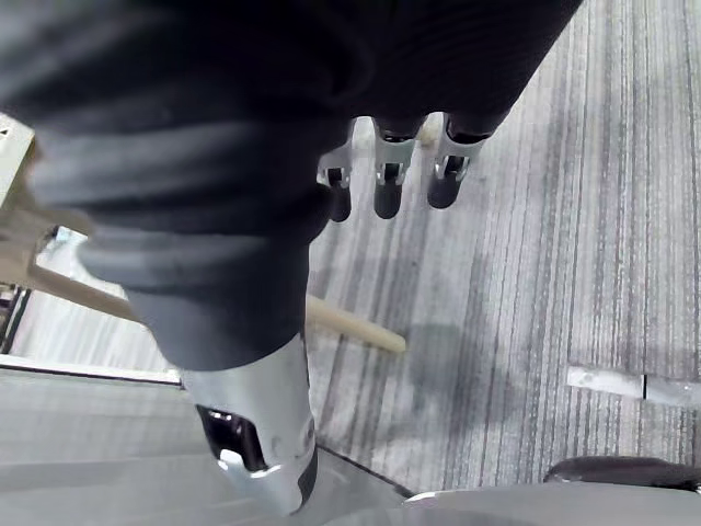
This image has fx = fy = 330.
the spot at (553,196) camera depth	0.395 metres
the spot at (90,482) observed depth	0.282 metres
depth of the spot at (440,50)	0.063 metres
